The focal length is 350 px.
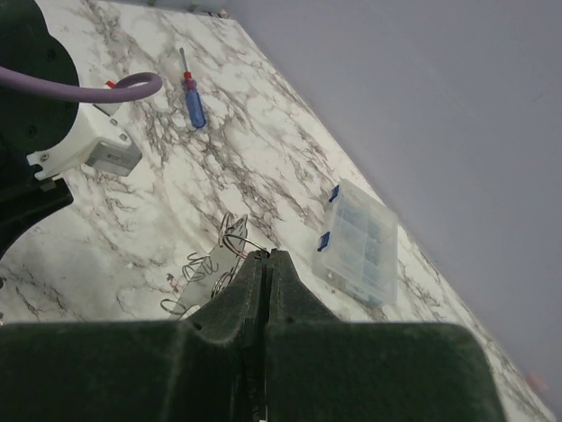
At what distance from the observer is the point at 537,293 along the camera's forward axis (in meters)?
0.621

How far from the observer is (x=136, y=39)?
0.619m

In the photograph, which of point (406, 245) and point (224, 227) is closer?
point (224, 227)

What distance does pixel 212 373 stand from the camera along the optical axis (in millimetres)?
47

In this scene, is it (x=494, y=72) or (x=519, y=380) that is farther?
(x=519, y=380)

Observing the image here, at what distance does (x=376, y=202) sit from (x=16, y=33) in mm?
581

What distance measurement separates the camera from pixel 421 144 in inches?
26.81

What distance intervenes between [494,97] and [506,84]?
0.085 feet

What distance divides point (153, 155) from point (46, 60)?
335 mm

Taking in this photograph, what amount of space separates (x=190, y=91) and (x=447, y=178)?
1.622ft

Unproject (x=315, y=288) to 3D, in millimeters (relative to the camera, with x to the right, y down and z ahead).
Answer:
(51, 114, 515)

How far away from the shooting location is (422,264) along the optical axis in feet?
2.294

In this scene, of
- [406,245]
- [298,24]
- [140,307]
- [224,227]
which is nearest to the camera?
[140,307]

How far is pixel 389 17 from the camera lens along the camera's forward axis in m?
0.652

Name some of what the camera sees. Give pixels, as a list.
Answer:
- thin wire keyring [230, 235]

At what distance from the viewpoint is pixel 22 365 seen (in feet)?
0.101

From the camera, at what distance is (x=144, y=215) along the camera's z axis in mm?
435

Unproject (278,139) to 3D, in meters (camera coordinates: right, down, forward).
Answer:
(-0.004, -0.137, 0.676)
